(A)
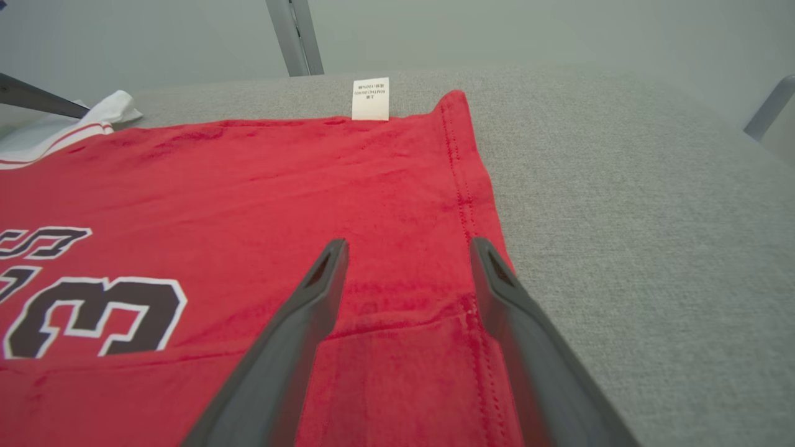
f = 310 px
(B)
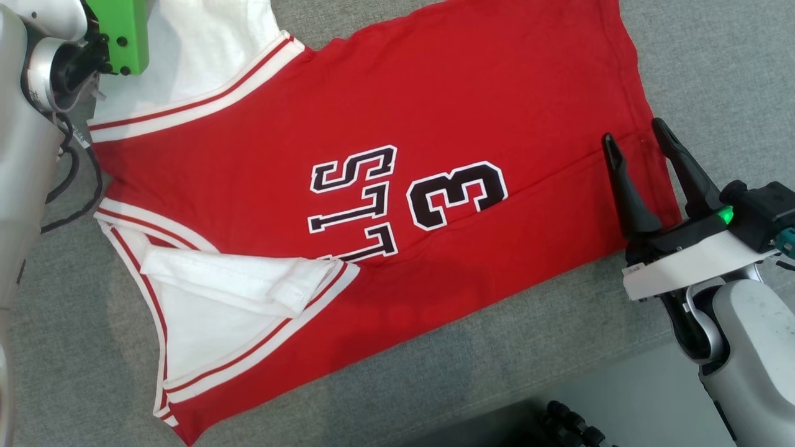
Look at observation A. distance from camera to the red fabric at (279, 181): 18.4 cm
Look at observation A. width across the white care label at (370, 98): 2.6 cm
